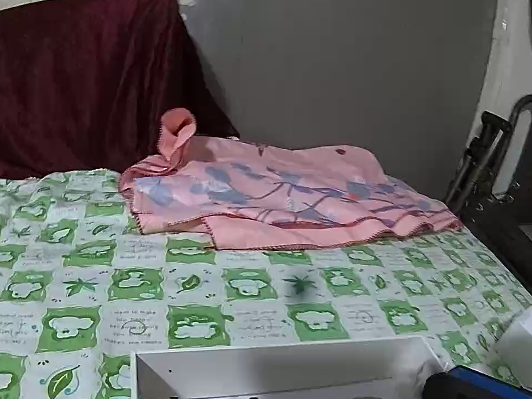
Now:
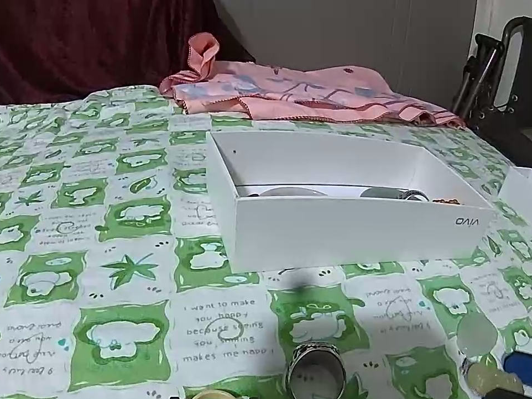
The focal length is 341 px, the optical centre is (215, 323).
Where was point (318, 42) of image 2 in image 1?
[311, 116]
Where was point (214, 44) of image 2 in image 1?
[190, 122]
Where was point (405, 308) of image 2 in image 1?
out of view
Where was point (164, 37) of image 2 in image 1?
[134, 111]
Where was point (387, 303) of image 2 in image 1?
out of view
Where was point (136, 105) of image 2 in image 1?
[87, 209]
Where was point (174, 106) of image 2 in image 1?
[128, 217]
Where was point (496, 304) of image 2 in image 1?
out of view
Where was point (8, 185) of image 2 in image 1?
out of view
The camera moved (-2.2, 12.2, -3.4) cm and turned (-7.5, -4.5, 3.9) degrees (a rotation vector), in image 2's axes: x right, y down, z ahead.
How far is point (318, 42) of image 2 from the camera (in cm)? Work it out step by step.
In image 1: (311, 116)
Lens distortion: too large to triangulate
Depth ~ 56.5 cm
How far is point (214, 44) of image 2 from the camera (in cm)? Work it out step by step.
In image 1: (190, 122)
Lens distortion: too large to triangulate
Depth ~ 42.2 cm
